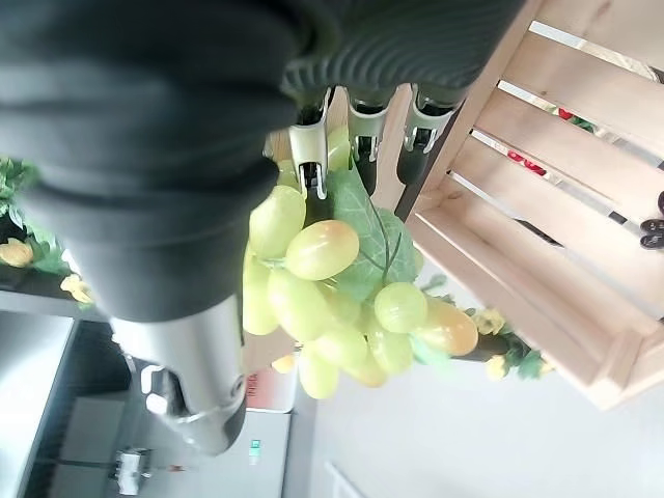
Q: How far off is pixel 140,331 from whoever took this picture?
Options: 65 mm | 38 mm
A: 65 mm
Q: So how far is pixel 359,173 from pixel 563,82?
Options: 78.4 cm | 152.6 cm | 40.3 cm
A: 40.3 cm
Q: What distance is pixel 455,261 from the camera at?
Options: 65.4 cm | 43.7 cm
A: 43.7 cm
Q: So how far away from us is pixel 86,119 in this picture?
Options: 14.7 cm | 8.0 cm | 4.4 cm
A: 4.4 cm
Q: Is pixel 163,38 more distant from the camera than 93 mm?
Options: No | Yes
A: No
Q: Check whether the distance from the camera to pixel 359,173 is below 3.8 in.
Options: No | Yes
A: No
